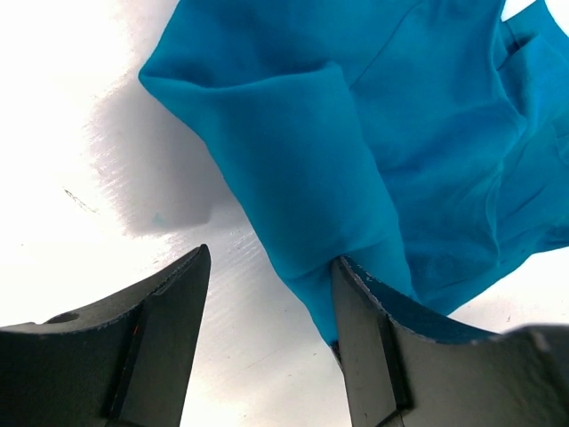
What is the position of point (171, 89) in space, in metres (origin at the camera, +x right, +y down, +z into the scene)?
(-0.040, -0.045, 0.122)

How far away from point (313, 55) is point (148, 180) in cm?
8.6

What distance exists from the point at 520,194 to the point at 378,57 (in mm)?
128

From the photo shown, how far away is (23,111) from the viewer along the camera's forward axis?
0.12m

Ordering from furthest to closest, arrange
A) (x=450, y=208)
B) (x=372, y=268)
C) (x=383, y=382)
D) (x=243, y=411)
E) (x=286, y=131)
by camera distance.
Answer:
(x=243, y=411) → (x=450, y=208) → (x=372, y=268) → (x=286, y=131) → (x=383, y=382)

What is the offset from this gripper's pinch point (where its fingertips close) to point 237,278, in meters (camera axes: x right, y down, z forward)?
(-0.018, 0.016, 0.038)

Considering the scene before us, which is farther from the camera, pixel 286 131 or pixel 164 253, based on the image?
pixel 164 253

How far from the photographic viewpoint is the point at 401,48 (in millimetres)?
155

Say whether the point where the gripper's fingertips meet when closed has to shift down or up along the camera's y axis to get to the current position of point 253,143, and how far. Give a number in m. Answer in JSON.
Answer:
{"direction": "up", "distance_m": 0.043}

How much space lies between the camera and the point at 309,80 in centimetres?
12.5

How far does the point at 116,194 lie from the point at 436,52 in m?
0.16

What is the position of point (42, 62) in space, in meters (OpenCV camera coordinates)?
(-0.085, -0.054, 0.121)

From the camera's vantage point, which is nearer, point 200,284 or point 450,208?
point 200,284

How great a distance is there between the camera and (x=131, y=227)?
156 mm

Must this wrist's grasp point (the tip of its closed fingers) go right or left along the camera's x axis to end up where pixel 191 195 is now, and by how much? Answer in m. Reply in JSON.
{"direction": "left", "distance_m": 0.036}

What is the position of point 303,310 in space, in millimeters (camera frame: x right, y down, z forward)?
(12, 58, 213)

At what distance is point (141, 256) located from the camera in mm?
164

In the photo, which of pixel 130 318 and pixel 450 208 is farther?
pixel 450 208

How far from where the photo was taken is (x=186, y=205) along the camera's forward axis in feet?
0.53

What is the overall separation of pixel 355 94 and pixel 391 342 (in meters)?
0.12

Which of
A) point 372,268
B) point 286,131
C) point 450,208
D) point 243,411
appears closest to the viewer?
point 286,131

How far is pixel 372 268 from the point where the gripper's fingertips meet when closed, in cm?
4.5

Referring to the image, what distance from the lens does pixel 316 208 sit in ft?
0.44

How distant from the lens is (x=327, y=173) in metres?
0.13

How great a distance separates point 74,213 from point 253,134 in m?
0.09

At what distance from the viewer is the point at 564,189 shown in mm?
207

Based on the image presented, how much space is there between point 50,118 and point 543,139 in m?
0.25
